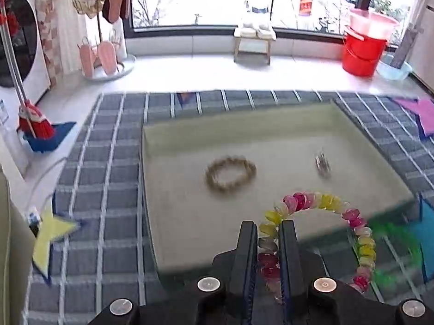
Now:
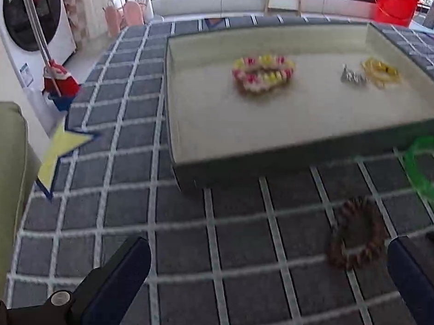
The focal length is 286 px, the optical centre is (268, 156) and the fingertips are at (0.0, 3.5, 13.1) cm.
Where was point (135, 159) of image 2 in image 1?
[122, 252]
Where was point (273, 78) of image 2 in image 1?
[239, 174]
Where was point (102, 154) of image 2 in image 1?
[92, 245]
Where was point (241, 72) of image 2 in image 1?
[210, 166]
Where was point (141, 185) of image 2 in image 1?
[130, 279]
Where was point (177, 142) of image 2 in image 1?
[158, 243]
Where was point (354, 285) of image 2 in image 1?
out of view
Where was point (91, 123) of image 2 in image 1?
[77, 209]
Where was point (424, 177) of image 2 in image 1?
[375, 263]
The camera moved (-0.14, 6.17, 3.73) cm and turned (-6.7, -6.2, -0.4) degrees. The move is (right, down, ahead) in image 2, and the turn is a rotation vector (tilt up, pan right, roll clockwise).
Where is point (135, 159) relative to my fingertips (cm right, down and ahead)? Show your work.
Match in image 1: (122, 252)
Lens distortion: too large to triangulate
Depth ≈ 22.8 cm
Right of the camera ≈ -11.5 cm
Down from the camera ≈ 0.3 cm
Offset = (right, down, depth) - fingertips = (-11.5, 0.3, 22.8) - (0.0, 3.5, 13.1) = (-11.5, -3.2, 9.7) cm
If I closed now, would that point be between the fingertips? no
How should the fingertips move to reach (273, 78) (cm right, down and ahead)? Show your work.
Match in image 1: (239, 174)
Lens distortion: small
Without the rotation = (239, 174) rotated by (6.7, 6.2, 0.4) degrees = (270, 140)
Shift in y = 140 - 78 = 62 px
Pixels from centre = 140 - 156 = -16 px
Depth = (focal length × move down - pixels from centre × move ahead) / shift = (286 × 6.17 - (-16) × 3.73) / 62 = (1764.62 - (-59.68)) / 62 = 1824.3 / 62 = 29.4 cm
Right of the camera ≈ 0.5 cm
Down from the camera ≈ -8.2 cm
Offset = (right, down, depth) - fingertips = (0.5, -8.2, 29.4) - (0.0, 3.5, 13.1) = (0.5, -11.7, 16.3) cm
If I closed now, would that point be between the fingertips? no
